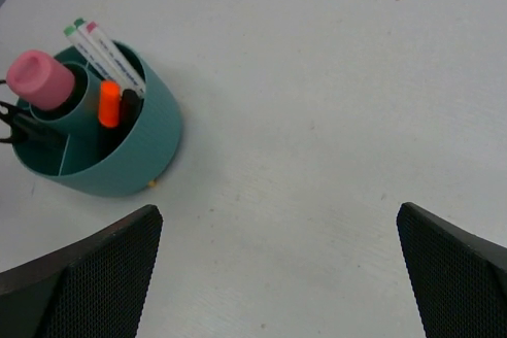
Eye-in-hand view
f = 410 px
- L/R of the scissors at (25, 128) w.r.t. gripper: left
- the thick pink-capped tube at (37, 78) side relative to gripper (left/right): left
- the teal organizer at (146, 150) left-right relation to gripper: left
